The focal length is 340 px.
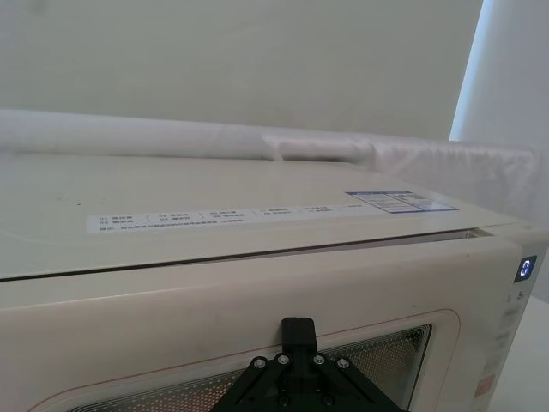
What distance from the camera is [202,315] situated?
0.529 feet

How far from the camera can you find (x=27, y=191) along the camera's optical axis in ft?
0.771

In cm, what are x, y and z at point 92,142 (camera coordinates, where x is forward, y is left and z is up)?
(36.7, 20.1, 6.9)

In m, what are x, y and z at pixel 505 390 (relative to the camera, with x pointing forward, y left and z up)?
(0.454, -0.307, -0.248)

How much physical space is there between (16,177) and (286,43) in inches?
17.50

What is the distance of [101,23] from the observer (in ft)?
1.396

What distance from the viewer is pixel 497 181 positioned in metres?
0.767

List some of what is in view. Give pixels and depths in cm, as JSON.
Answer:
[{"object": "white cloth-covered ledge", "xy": [171, 137], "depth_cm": 40.8}]

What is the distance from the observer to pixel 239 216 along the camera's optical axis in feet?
0.769

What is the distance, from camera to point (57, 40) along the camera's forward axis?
0.409 meters

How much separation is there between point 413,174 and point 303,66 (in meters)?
0.280

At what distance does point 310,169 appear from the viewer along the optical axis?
17.38 inches

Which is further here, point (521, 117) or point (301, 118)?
point (521, 117)

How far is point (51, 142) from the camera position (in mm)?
347

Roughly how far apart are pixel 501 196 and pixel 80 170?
2.798ft

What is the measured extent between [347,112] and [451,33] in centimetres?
34.3

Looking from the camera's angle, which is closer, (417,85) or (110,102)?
(110,102)

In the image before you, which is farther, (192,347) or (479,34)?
(479,34)
